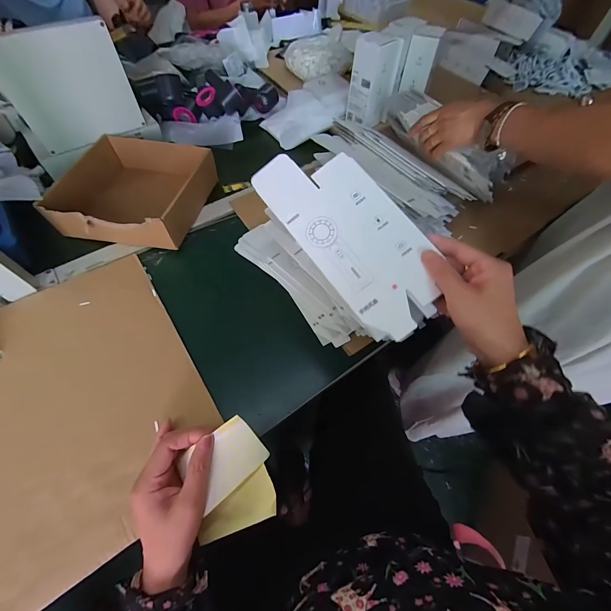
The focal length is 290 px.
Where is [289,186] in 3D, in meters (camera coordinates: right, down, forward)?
(-0.020, -0.154, 0.375)

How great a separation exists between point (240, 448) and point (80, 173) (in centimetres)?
59.7

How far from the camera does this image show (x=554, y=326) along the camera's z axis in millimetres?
443

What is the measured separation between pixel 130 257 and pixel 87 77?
361 millimetres

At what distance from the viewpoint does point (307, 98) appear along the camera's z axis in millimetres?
767

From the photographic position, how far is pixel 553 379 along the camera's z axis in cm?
26.2

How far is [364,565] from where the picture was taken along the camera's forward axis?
0.340 meters

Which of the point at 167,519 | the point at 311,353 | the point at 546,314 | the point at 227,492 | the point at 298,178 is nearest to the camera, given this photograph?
the point at 167,519

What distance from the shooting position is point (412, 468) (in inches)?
22.36

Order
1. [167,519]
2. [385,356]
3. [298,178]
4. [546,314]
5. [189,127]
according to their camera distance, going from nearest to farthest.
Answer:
[167,519], [298,178], [546,314], [189,127], [385,356]

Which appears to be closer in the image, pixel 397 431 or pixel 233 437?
pixel 233 437

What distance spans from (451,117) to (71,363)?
0.719 metres

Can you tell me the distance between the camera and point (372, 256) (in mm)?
347

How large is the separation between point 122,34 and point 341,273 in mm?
1052

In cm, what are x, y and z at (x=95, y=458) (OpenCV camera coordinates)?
(-27.7, 20.1, 38.3)

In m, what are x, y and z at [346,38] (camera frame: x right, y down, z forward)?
(0.117, -0.760, 0.826)

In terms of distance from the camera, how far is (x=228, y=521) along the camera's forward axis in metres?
0.334

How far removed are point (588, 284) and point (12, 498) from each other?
776 mm

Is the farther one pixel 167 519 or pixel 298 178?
pixel 298 178

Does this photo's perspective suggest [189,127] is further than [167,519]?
Yes

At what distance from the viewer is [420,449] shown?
1.073m

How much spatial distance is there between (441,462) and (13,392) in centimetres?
116.8

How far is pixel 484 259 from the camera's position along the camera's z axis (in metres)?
0.291
